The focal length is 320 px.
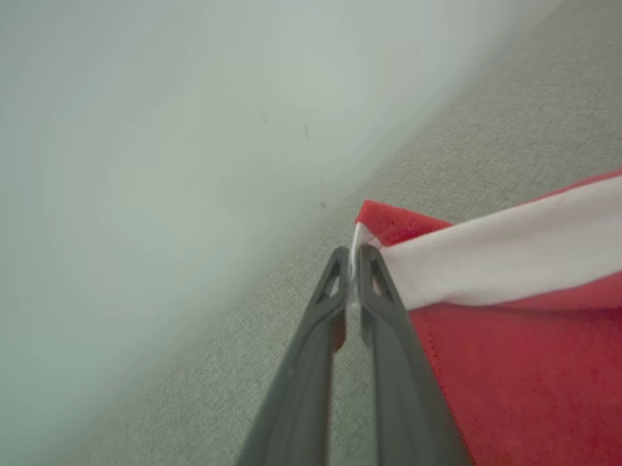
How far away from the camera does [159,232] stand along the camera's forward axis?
33.5cm

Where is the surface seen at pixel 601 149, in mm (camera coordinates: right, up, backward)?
(162, 48, -153)

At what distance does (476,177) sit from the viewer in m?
0.185

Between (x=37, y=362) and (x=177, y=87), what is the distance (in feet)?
0.988

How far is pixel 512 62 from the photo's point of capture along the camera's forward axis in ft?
0.873

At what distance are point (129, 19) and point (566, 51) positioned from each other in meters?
0.357

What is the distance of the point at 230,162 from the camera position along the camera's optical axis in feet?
1.124

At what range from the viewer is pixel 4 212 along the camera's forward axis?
10.57 inches

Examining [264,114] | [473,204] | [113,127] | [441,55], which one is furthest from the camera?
[441,55]

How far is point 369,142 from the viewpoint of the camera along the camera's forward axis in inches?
16.43

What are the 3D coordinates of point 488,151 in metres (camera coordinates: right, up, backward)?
(0.118, 0.055, -0.196)

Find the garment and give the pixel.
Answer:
(584, 375)

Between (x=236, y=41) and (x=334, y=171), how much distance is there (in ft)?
0.576

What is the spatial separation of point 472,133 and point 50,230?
357mm

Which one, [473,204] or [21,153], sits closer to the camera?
[473,204]

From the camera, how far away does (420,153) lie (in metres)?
0.233

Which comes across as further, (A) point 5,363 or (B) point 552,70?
(A) point 5,363

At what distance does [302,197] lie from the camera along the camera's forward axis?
39.6 centimetres
